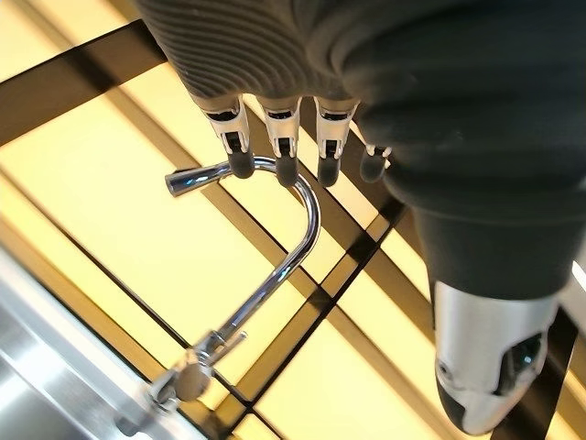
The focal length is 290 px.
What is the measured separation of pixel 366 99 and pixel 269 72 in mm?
29

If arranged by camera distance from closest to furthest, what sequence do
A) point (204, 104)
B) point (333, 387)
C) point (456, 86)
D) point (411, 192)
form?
1. point (456, 86)
2. point (411, 192)
3. point (204, 104)
4. point (333, 387)

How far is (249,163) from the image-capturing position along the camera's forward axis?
163 millimetres

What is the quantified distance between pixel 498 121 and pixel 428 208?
2.5cm

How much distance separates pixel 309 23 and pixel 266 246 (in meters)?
0.545

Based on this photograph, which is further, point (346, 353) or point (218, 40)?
point (346, 353)

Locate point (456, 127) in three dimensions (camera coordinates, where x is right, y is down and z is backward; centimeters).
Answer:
(2.8, -1.9, -5.1)

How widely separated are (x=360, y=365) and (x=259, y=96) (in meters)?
0.594

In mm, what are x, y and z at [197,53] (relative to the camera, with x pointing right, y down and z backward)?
(-24, -44, -70)

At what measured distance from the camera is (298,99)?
0.346ft

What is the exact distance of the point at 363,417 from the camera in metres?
0.560

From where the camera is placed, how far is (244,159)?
15.7cm

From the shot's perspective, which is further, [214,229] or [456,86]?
[214,229]

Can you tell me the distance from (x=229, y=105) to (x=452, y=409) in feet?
0.504

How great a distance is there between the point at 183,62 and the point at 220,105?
0.023 meters

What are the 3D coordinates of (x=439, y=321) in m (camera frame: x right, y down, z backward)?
(0.050, 0.030, -0.101)

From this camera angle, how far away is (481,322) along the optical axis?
9.1 centimetres

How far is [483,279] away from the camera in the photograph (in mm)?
82

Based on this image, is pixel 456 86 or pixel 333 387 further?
pixel 333 387

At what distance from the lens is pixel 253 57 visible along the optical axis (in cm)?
6.4

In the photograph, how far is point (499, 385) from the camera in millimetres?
98

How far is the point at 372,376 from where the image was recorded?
58.3 centimetres

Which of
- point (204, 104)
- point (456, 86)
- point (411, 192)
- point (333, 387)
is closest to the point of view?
point (456, 86)
